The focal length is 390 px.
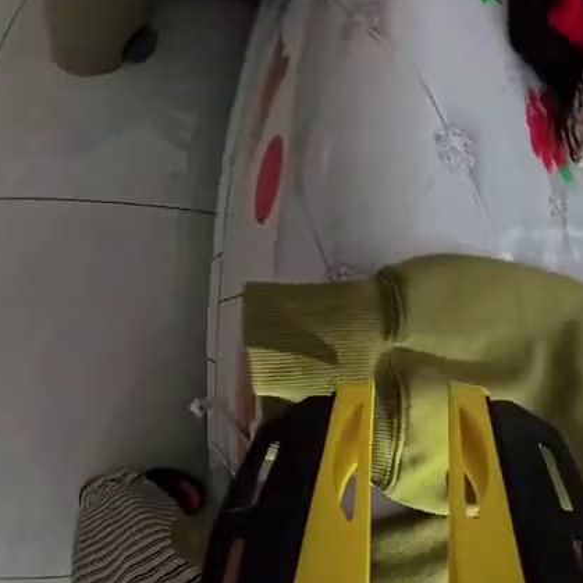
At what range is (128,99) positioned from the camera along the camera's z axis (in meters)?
0.905

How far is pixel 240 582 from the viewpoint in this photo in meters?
0.061

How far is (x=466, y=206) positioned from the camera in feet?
0.859

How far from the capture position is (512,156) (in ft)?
0.932

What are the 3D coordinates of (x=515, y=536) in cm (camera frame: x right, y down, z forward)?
(4.1, 4.6, 5.6)

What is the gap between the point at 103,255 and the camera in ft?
2.825

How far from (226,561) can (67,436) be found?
2.956 feet

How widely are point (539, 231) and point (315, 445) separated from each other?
311mm

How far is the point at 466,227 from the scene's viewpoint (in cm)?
26.2

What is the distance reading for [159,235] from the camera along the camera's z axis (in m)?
0.911

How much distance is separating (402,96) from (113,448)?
87.4cm

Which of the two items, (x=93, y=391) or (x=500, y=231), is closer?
(x=500, y=231)

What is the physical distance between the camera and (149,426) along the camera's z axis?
2.795ft

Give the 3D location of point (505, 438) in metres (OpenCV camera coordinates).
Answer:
(0.051, 0.035, 0.080)

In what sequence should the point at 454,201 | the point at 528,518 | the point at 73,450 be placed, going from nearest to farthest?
1. the point at 528,518
2. the point at 454,201
3. the point at 73,450

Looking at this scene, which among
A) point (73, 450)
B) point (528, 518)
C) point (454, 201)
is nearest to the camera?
point (528, 518)

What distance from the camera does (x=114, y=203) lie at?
34.69 inches

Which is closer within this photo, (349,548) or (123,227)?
(349,548)

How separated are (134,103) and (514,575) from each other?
109.2 centimetres

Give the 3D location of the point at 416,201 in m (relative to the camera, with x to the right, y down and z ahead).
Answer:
(0.078, -0.061, 0.247)

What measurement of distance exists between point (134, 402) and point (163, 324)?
7.19 inches

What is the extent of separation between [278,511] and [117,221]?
3.021 ft
